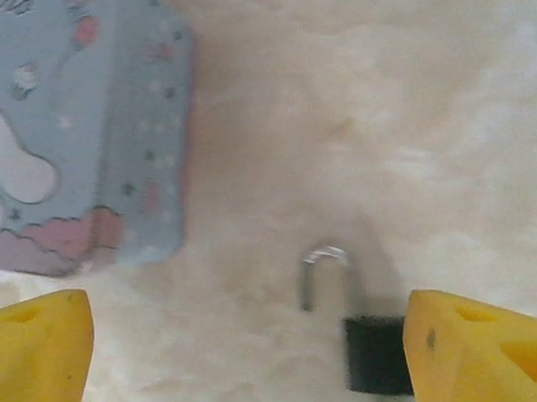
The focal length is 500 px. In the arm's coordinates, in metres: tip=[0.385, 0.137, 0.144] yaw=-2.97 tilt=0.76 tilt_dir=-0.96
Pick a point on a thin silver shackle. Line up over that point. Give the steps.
Thin silver shackle: pixel (321, 270)
Spot straight below the gripper: (360, 273)
Error right in the picture ≈ -0.017 m
Error up in the picture ≈ 0.001 m
Picture right, in the arm's axes = (cos(yaw), sin(yaw)) = (cos(-2.97), sin(-2.97)) = (-0.985, -0.171)
Picture up, in the arm's axes = (-sin(yaw), cos(yaw)) = (0.171, -0.985)
Move = error right * picture right + error up * picture up = -0.017 * (-0.985, -0.171) + 0.001 * (0.171, -0.985) = (0.017, 0.002) m
Goal = tip + move = (0.385, 0.137) + (0.017, 0.002) = (0.402, 0.139) m
Length of the move = sqrt(0.017^2 + 0.002^2) = 0.017 m
Lined up to begin with (within 0.02 m)? 0.017 < 0.02, so yes
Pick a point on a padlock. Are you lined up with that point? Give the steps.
Padlock: pixel (377, 352)
Spot straight below the gripper: (360, 273)
Error right in the picture ≈ 0.007 m
Error up in the picture ≈ -0.029 m
Picture right, in the arm's axes = (cos(yaw), sin(yaw)) = (cos(-2.97), sin(-2.97)) = (-0.985, -0.171)
Picture up, in the arm's axes = (-sin(yaw), cos(yaw)) = (0.171, -0.985)
Move = error right * picture right + error up * picture up = 0.007 * (-0.985, -0.171) + (-0.029) * (0.171, -0.985) = (-0.012, 0.027) m
Goal = tip + move = (0.385, 0.137) + (-0.012, 0.027) = (0.373, 0.164) m
Length of the move = sqrt((-0.012)^2 + 0.027^2) = 0.030 m
Lined up (within 0.02 m)? 0.030 >= 0.02, so no
